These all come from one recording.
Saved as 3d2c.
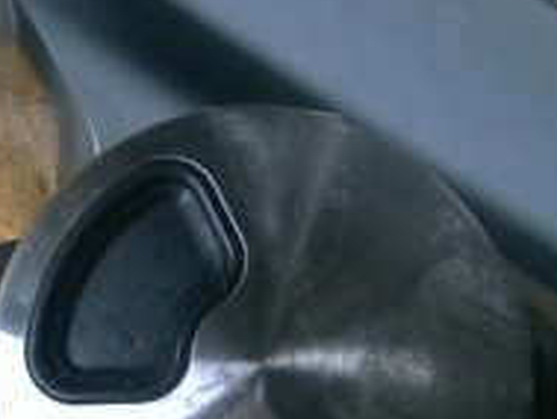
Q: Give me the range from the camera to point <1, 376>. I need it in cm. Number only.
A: 6.6
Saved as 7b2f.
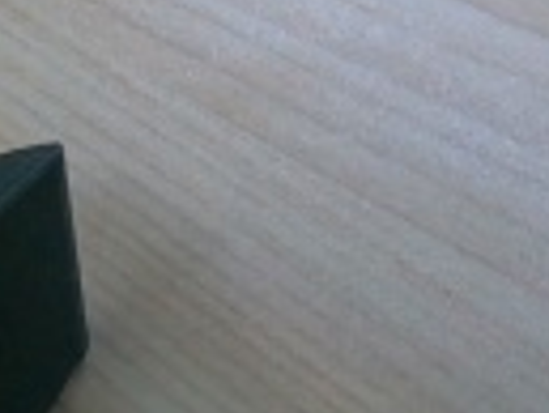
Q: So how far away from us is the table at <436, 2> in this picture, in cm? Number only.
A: 11.2
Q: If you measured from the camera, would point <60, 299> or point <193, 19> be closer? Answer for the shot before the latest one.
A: point <60, 299>
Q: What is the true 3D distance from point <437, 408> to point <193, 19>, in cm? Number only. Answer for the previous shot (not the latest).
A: 18.2
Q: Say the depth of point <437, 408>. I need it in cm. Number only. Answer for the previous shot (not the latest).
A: 7.0
